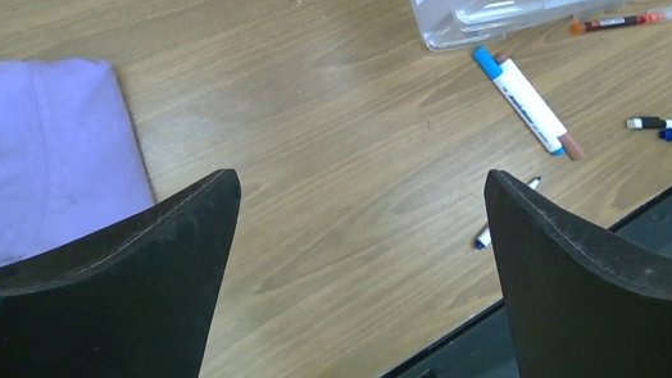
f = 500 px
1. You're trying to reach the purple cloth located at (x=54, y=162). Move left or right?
left
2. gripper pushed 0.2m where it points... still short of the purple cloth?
Nope
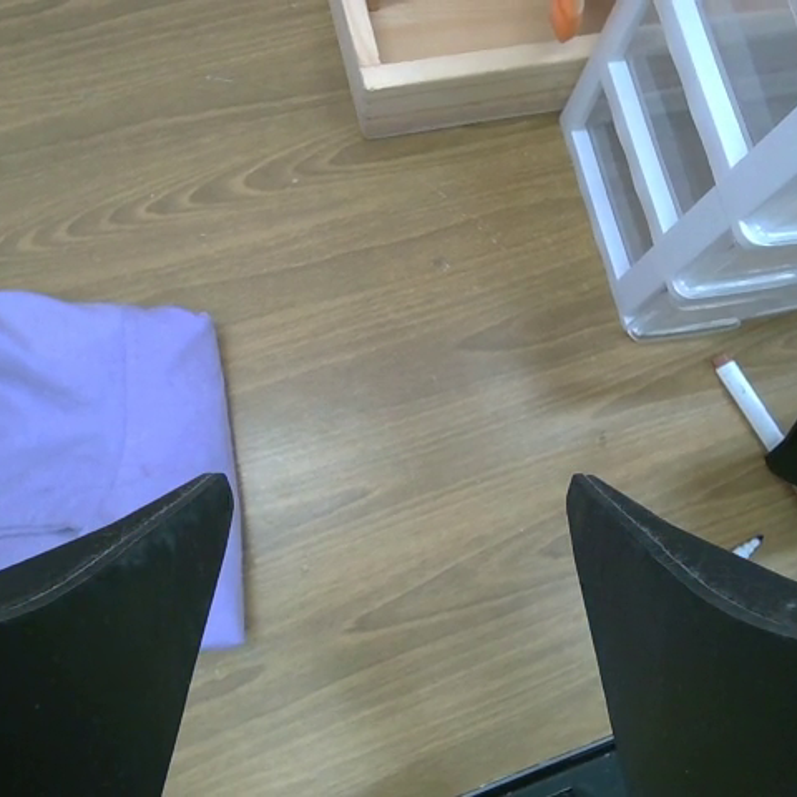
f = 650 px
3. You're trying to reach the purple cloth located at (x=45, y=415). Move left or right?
left
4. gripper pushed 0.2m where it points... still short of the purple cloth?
Nope
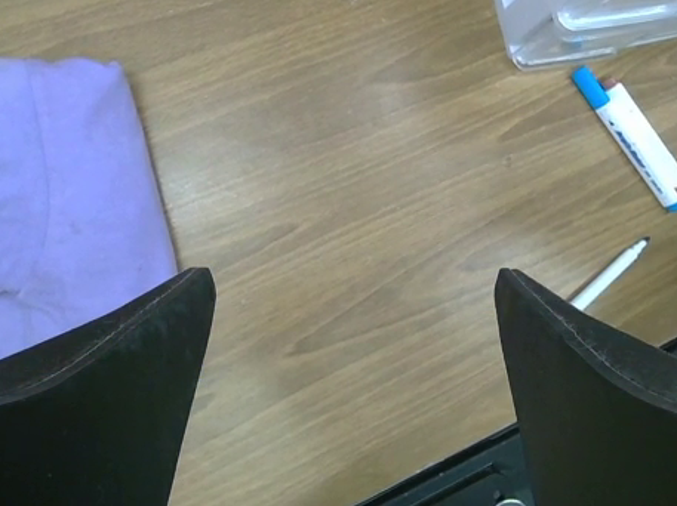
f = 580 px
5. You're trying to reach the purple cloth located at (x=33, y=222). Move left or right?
left
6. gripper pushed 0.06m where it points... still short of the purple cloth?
Yep
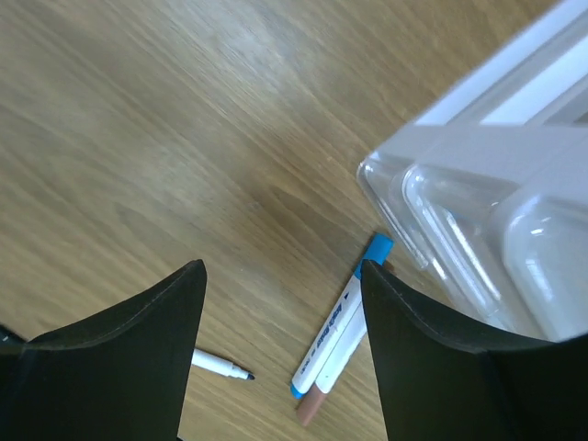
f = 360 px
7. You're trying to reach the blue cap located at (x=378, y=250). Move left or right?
right
